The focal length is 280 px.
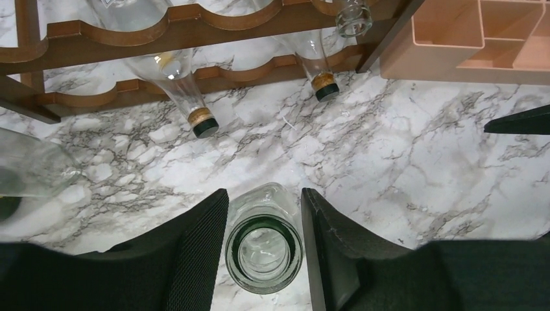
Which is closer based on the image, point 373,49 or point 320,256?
point 320,256

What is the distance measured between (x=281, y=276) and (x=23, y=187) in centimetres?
36.5

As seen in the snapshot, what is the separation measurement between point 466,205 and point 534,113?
0.768 ft

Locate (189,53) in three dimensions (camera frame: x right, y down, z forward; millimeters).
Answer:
(-105, -125, 330)

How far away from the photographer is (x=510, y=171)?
387 millimetres

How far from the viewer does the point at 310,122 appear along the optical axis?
380 mm

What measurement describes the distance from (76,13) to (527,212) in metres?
0.68

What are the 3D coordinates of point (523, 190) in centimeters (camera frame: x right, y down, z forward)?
(34.0, 4.3, 38.4)

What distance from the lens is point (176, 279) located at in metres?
0.07

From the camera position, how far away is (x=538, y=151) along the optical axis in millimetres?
394

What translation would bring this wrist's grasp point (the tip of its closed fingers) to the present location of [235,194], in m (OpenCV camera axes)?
(-0.047, 0.027, 0.210)

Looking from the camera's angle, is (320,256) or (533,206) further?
(533,206)

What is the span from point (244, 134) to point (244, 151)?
24mm

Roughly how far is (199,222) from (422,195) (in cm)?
35.7

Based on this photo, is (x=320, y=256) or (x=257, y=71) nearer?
(x=320, y=256)

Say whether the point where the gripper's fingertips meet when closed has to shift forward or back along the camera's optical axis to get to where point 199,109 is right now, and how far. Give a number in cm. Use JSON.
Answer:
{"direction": "forward", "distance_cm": 16.1}

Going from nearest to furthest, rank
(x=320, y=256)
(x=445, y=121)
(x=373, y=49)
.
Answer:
(x=320, y=256) < (x=373, y=49) < (x=445, y=121)

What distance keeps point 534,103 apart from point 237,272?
507mm

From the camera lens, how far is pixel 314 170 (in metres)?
0.37

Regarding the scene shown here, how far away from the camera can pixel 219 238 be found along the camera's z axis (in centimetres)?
12.7

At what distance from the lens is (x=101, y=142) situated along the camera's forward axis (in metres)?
0.36

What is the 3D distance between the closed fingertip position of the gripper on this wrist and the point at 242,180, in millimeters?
217

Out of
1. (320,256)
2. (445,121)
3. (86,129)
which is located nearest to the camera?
(320,256)

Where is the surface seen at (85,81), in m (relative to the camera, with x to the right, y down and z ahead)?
(-0.254, -0.102, 0.368)

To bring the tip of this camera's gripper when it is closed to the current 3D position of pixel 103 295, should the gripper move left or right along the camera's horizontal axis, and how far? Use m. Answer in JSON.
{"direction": "left", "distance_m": 0.023}

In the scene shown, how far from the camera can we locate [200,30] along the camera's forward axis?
0.24 meters

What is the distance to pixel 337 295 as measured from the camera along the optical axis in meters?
0.07
